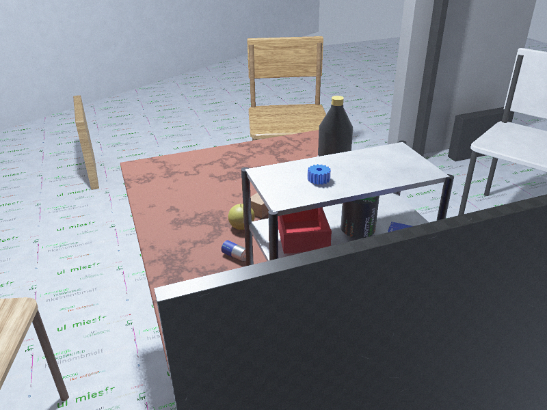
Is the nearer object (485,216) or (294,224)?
(485,216)

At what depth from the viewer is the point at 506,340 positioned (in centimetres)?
74.2

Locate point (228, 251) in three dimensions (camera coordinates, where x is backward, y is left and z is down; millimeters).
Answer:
(-1194, 107, 112)

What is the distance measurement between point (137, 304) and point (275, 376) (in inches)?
67.93

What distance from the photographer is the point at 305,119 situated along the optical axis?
277.0cm

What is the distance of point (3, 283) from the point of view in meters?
2.33

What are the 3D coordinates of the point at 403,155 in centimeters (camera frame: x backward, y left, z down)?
(-105.8, -27.4, -10.5)

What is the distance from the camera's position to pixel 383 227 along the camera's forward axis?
106.2 centimetres

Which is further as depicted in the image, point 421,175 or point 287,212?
point 421,175

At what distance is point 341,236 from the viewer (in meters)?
1.03

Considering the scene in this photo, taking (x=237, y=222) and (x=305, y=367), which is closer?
(x=305, y=367)

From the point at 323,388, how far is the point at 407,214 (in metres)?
0.56

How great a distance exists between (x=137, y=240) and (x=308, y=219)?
1.72 m

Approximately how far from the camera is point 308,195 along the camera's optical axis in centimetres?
92.2

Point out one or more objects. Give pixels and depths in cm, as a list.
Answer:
- gear (318, 174): 94.6 cm
- tray (304, 224): 106.9 cm
- battery (234, 250): 118.6 cm
- jar (359, 217): 99.3 cm

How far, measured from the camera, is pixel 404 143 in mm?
1107

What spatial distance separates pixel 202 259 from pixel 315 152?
65.9 cm

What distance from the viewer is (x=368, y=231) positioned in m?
1.01
